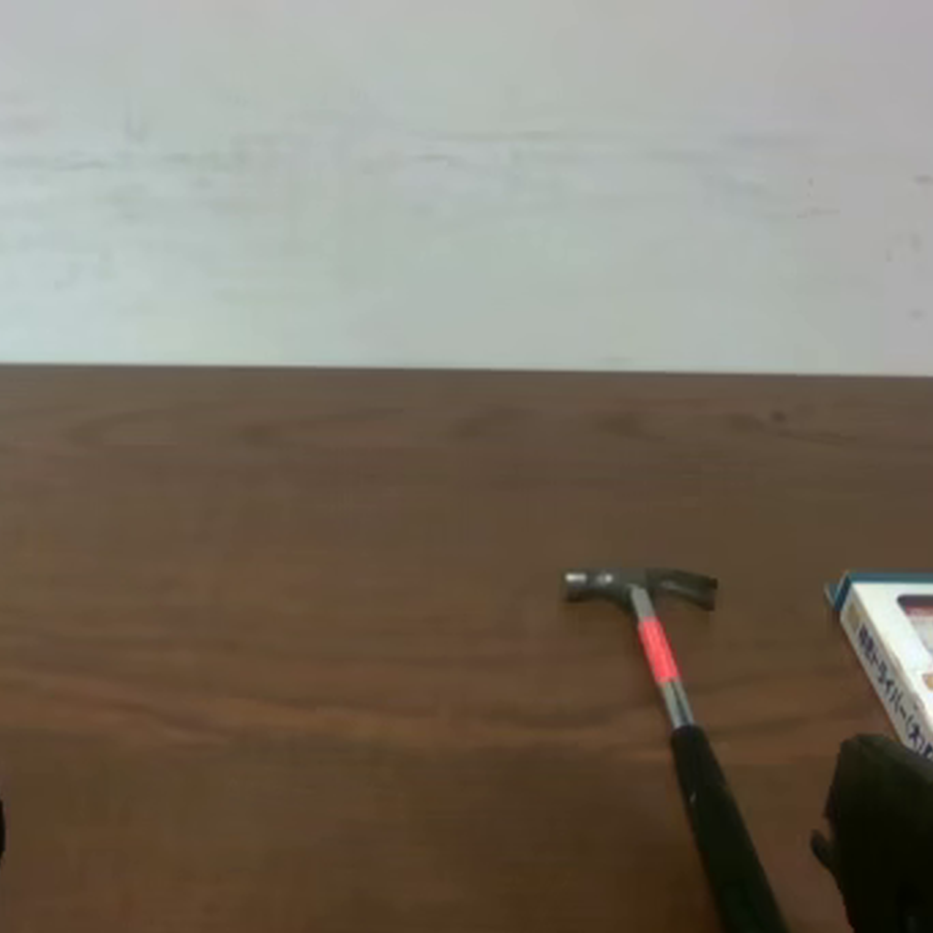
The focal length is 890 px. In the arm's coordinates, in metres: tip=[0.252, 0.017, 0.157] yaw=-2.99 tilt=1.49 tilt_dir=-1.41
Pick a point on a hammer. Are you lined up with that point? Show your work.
Hammer: pixel (751, 923)
Spot straight below the gripper: below the image
Offset right in the image ≈ 0.094 m
Offset up in the image ≈ 0.095 m
Image right, in the arm's axes = (cos(yaw), sin(yaw)) = (cos(-2.99), sin(-2.99)) = (-0.989, -0.151)
Image up, in the arm's axes = (-sin(yaw), cos(yaw)) = (0.151, -0.989)
Move = offset right × image right + offset up × image up = 0.094 × (-0.989, -0.151) + 0.095 × (0.151, -0.989) = (-0.079, -0.108) m
Target = tip + move = (0.252, 0.017) + (-0.079, -0.108) = (0.173, -0.091) m
Distance to move = √((-0.079)² + (-0.108)²) = 0.134 m
Lined up (within 0.02 m)? 0.134 ≥ 0.02, so no
